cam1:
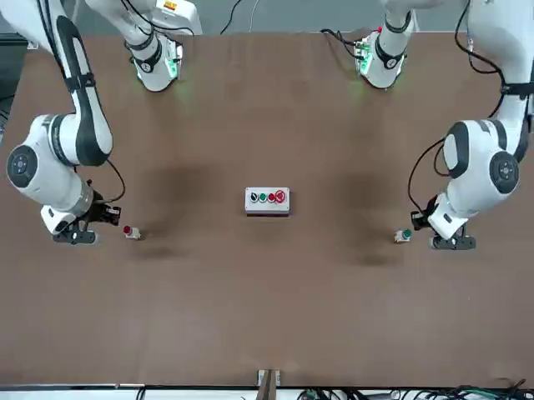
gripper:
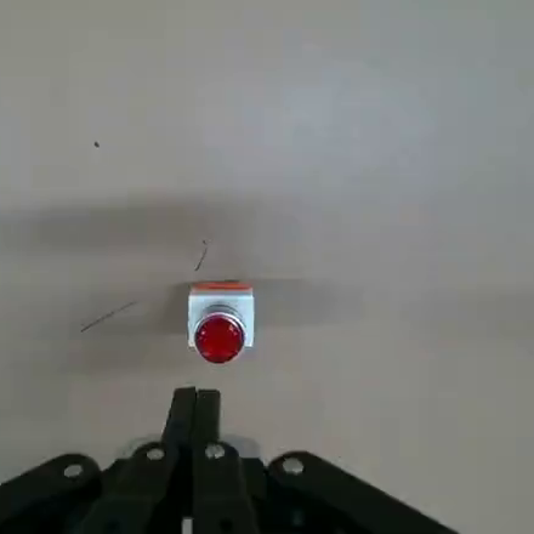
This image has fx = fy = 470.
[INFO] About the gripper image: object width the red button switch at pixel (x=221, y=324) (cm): 2.5
